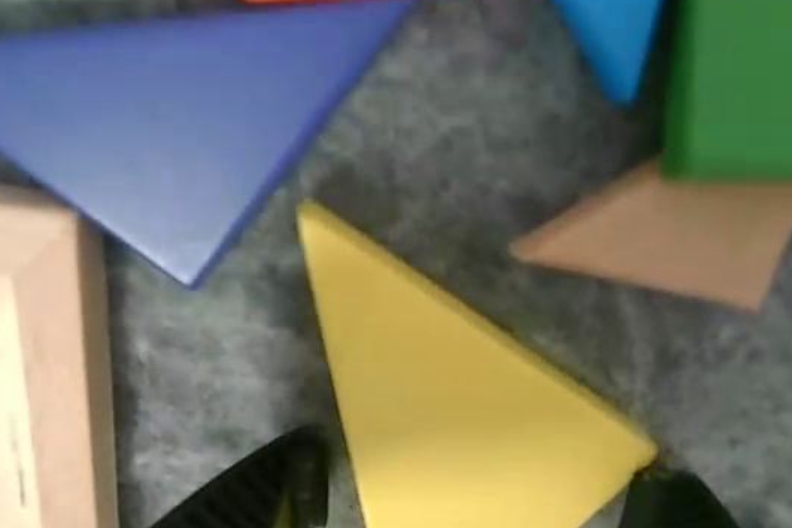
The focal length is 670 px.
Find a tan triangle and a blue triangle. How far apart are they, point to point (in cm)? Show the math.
Tan triangle: at (707, 240), depth: about 9.0 cm
Blue triangle: at (166, 126), depth: about 8.7 cm
Difference in the image plane: about 7.3 cm
Depth difference = 9.0 - 8.7 = 0.3 cm
Distance = sqrt(difference in the image plane^2 + depth difference^2) = sqrt(7.3^2 + 0.3^2) = 7.3 cm
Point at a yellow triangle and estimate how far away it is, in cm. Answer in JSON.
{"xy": [485, 454], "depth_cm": 11.0}
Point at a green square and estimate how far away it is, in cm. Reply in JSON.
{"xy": [756, 54], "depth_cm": 7.5}
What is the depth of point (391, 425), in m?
0.107
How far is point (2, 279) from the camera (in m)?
0.104
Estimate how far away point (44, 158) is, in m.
0.088
